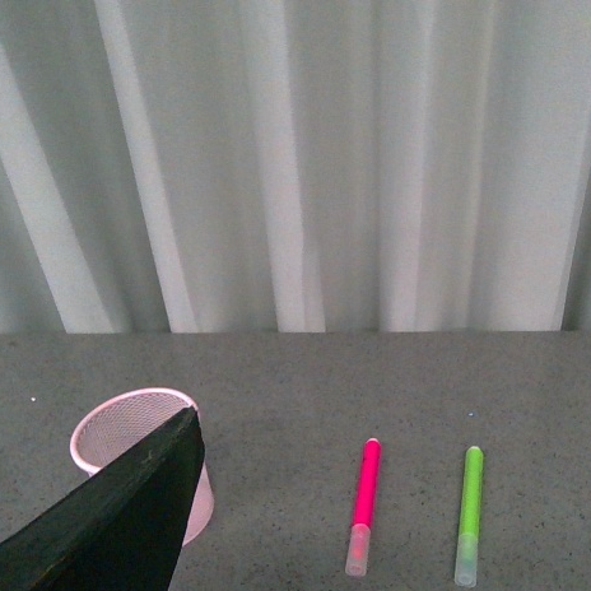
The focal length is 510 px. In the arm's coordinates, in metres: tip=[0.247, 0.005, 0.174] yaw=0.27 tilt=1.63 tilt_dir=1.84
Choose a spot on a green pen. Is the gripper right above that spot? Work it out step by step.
Green pen: at (471, 480)
Going straight down, the gripper lands: below the image
Offset right in the image: about 0.081 m
Offset up in the image: about 0.244 m
Image right, in the arm's axes = (cos(yaw), sin(yaw)) = (cos(0.27), sin(0.27)) = (0.964, 0.267)
Image up, in the arm's axes = (-sin(yaw), cos(yaw)) = (-0.267, 0.964)
Move = offset right * image right + offset up * image up = 0.081 * (0.964, 0.267) + 0.244 * (-0.267, 0.964) = (0.013, 0.257) m
New position = tip + move = (0.247, 0.005) + (0.013, 0.257) = (0.260, 0.262) m
Distance to move = sqrt(0.013^2 + 0.257^2) = 0.257 m
Lined up (within 0.02 m)? 0.257 >= 0.02, so no
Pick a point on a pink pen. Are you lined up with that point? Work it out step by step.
Pink pen: at (367, 483)
Going straight down, the gripper lands: below the image
Offset right in the image: about -0.010 m
Offset up in the image: about 0.242 m
Image right, in the arm's axes = (cos(yaw), sin(yaw)) = (cos(0.27), sin(0.27)) = (0.964, 0.267)
Image up, in the arm's axes = (-sin(yaw), cos(yaw)) = (-0.267, 0.964)
Move = offset right * image right + offset up * image up = -0.010 * (0.964, 0.267) + 0.242 * (-0.267, 0.964) = (-0.074, 0.231) m
New position = tip + move = (0.247, 0.005) + (-0.074, 0.231) = (0.173, 0.236) m
Distance to move = sqrt((-0.074)^2 + 0.231^2) = 0.243 m
Lined up (within 0.02 m)? 0.243 >= 0.02, so no
